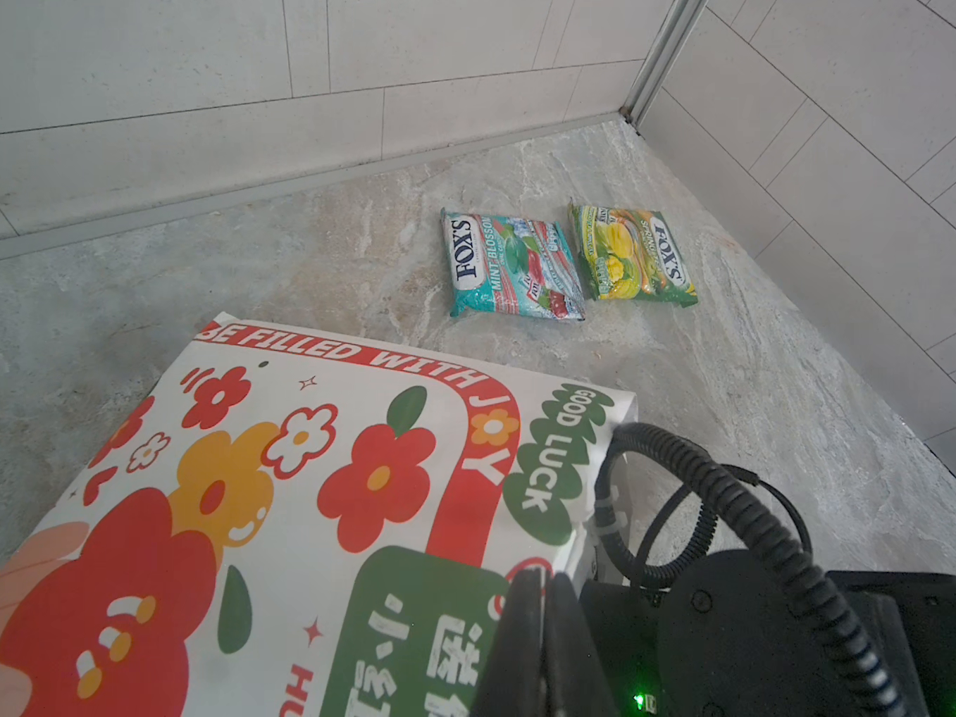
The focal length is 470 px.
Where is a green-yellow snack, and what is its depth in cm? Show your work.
Location: (630, 251)
Edges: (631, 299), (637, 209)
Apparent size = √((637 - 631)² + (299 - 209)²) = 90 px
Actual size ≈ 11.9 cm
Distance = focal length × actual size / apparent size = 470 × 11.9 / 90 = 62.1 cm
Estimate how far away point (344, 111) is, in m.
0.502
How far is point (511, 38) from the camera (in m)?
0.567
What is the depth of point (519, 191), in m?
0.608
